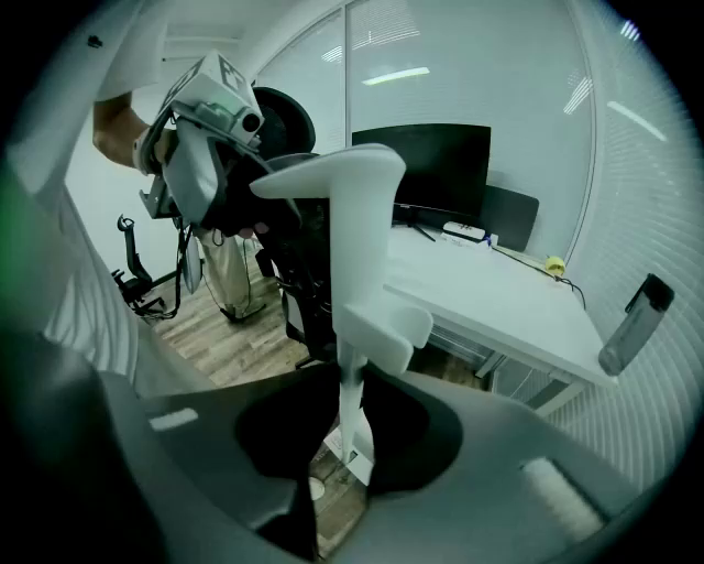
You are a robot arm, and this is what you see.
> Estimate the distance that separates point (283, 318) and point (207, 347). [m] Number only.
0.659
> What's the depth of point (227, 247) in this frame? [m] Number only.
0.977
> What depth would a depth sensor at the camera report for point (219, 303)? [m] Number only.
1.427
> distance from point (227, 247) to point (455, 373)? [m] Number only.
1.712
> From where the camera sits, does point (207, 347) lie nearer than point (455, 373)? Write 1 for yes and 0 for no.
0
